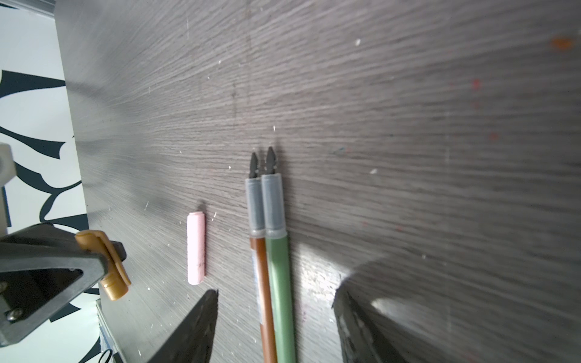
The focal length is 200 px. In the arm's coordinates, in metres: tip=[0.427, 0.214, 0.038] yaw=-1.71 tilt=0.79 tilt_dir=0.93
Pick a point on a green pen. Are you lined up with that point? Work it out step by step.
Green pen: at (278, 270)
Where the gripper would land if lowered straight down: (299, 281)
Gap right in the picture: about -0.007 m
Gap up in the picture: about 0.007 m
Picture right, in the arm's axes = (cos(yaw), sin(yaw)) = (cos(-1.71), sin(-1.71)) = (-0.139, -0.990)
Picture up, in the arm's axes = (-sin(yaw), cos(yaw)) = (0.990, -0.139)
Move = gap right * picture right + gap up * picture up = -0.007 * (-0.139, -0.990) + 0.007 * (0.990, -0.139) = (0.008, 0.006) m
Target = tip + move = (0.427, 0.214) + (0.008, 0.006) = (0.435, 0.220) m
Length of the move = sqrt(0.008^2 + 0.006^2) = 0.010 m
Lined up (within 0.02 m)? 0.010 < 0.02, so yes
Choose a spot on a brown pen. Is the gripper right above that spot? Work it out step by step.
Brown pen: at (260, 283)
Where the gripper would land if lowered straight down: (299, 281)
Gap right in the picture: about -0.018 m
Gap up in the picture: about -0.002 m
Picture right, in the arm's axes = (cos(yaw), sin(yaw)) = (cos(-1.71), sin(-1.71)) = (-0.139, -0.990)
Picture up, in the arm's axes = (-sin(yaw), cos(yaw)) = (0.990, -0.139)
Move = gap right * picture right + gap up * picture up = -0.018 * (-0.139, -0.990) + (-0.002) * (0.990, -0.139) = (0.001, 0.018) m
Target = tip + move = (0.427, 0.214) + (0.001, 0.018) = (0.428, 0.232) m
Length of the move = sqrt(0.001^2 + 0.018^2) = 0.018 m
Lined up (within 0.02 m)? 0.018 < 0.02, so yes
